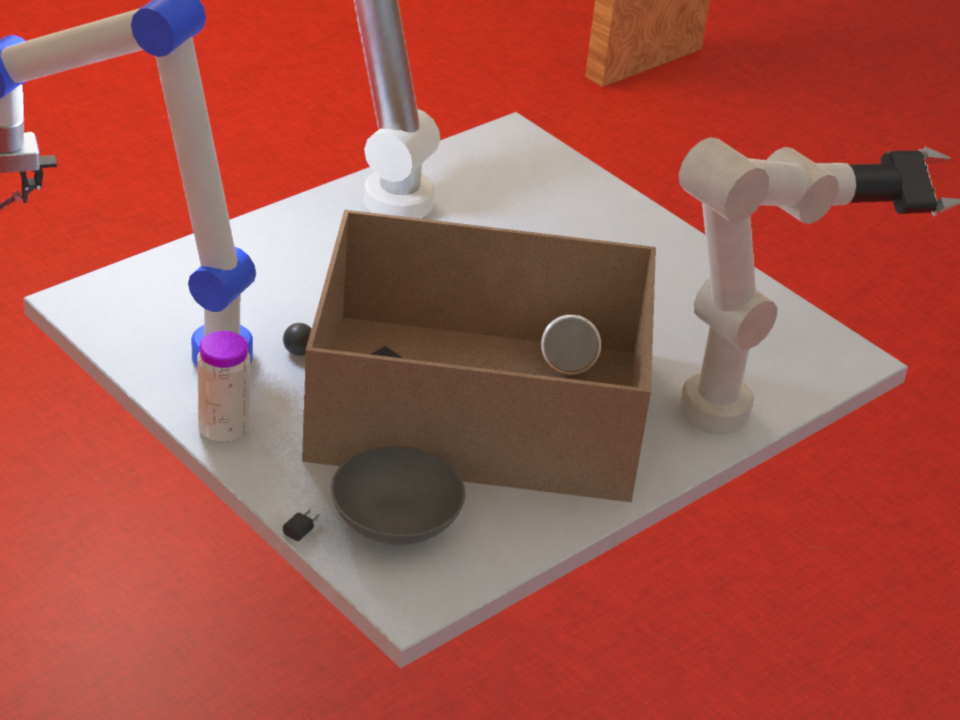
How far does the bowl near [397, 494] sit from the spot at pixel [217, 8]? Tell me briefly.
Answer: Estimated: 277 cm.
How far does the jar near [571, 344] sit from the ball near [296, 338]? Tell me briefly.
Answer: Estimated: 36 cm.
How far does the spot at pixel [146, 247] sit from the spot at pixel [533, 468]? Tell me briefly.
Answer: Estimated: 185 cm.
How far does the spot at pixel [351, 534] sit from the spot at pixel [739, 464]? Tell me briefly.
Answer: Estimated: 51 cm.
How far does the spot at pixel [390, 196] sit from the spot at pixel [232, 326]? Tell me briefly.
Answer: Estimated: 42 cm.
